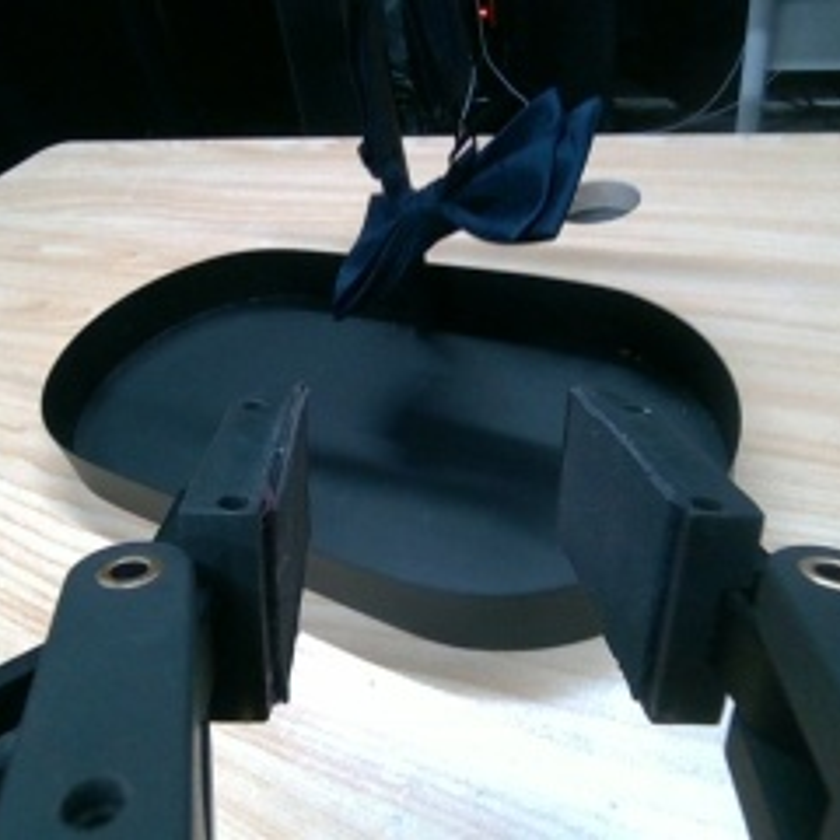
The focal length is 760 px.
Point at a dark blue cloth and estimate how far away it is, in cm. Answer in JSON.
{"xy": [502, 197], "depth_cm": 23.8}
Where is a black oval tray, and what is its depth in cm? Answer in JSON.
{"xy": [439, 376], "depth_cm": 32.7}
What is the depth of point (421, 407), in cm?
31.4
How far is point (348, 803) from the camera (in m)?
0.205
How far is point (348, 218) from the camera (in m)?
0.468
